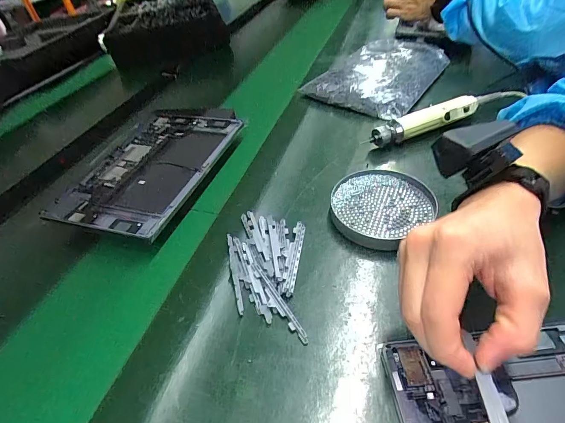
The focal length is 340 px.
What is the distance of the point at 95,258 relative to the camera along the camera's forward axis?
379 millimetres

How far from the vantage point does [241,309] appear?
0.31m

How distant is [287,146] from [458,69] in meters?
0.44

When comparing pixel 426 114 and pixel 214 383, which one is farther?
pixel 426 114

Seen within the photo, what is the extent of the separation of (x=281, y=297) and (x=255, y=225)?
94mm

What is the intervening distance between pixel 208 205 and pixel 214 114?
0.615ft

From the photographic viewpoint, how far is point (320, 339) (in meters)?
0.29

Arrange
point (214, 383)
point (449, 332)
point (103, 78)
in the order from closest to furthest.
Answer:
point (449, 332)
point (214, 383)
point (103, 78)

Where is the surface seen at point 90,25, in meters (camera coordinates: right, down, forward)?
(-0.491, -0.477, 0.863)

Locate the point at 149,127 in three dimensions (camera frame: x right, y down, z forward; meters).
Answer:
(-0.211, -0.134, 0.535)

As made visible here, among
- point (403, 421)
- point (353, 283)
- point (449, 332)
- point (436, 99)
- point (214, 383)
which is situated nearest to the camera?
point (449, 332)

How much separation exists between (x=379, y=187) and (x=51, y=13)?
264.7cm

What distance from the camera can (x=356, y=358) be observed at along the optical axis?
0.900 ft

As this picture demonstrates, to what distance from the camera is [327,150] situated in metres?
0.49

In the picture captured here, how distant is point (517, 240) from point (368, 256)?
158 mm

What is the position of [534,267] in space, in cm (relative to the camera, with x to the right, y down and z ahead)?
(15.0, 3.3, 20.1)

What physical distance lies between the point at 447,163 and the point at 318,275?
15.4cm

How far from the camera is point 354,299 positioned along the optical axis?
1.030 ft

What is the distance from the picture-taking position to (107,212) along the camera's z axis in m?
0.40

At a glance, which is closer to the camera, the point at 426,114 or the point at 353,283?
the point at 353,283

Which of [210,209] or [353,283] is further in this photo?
[210,209]

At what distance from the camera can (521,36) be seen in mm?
543

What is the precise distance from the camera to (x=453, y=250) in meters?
0.19
